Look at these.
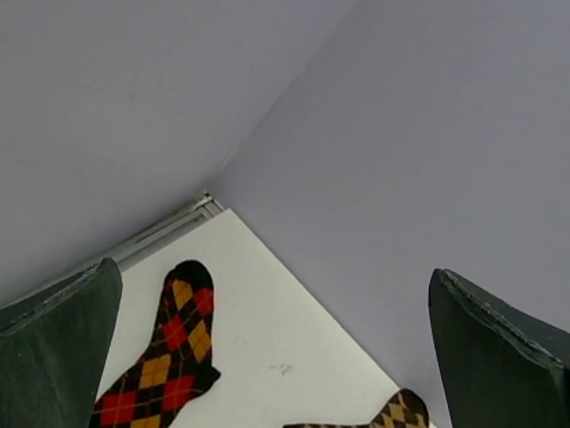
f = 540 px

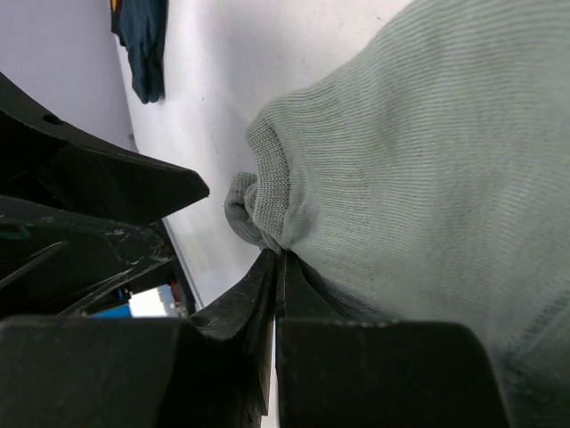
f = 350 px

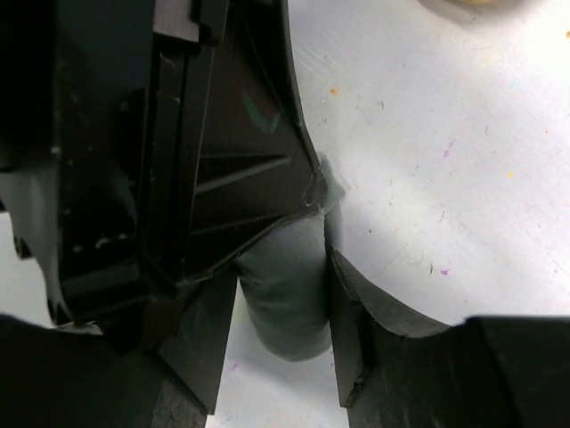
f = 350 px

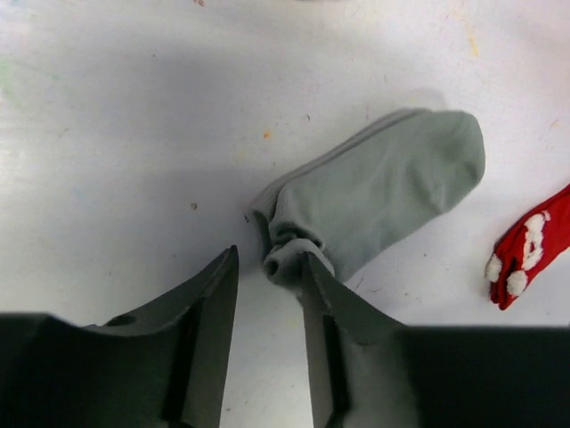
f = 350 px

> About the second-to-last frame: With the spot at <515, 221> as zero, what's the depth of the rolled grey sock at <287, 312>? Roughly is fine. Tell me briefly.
-28 mm, approximately.
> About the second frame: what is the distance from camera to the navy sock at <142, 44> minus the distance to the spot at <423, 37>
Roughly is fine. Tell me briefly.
Just about 211 mm.
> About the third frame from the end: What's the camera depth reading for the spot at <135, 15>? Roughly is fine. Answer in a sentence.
The spot at <135, 15> sits about 288 mm away.
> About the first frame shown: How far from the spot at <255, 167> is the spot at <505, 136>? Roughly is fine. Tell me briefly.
Around 389 mm, point to point.
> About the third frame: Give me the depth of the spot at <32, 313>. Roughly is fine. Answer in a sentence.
It's 159 mm away.
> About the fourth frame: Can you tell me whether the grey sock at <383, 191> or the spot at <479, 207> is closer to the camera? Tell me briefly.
The grey sock at <383, 191>, by the look of it.
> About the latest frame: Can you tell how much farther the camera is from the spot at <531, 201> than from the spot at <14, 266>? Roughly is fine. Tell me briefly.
194 mm more distance.
